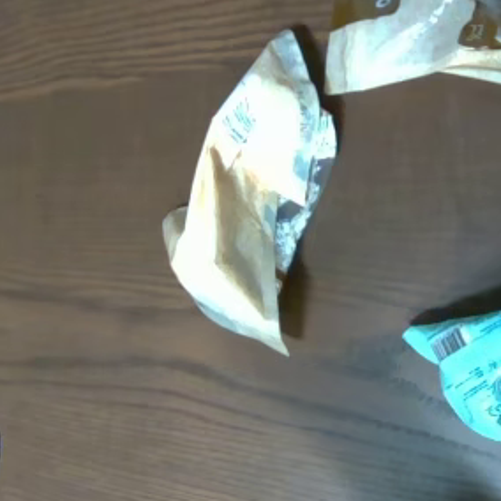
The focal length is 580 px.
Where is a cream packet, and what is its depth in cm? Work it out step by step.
Position in the image: (231, 235)
Edges: (216, 322), (287, 31)
Size in the image = √((287 − 216)² + (322 − 31)²) = 300 px
Real size ≈ 20.8 cm
Depth = focal length × real size / size in the image = 580 × 20.8 / 300 = 40.2 cm
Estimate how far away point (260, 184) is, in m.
0.40
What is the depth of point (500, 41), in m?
0.34
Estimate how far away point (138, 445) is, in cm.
47.4
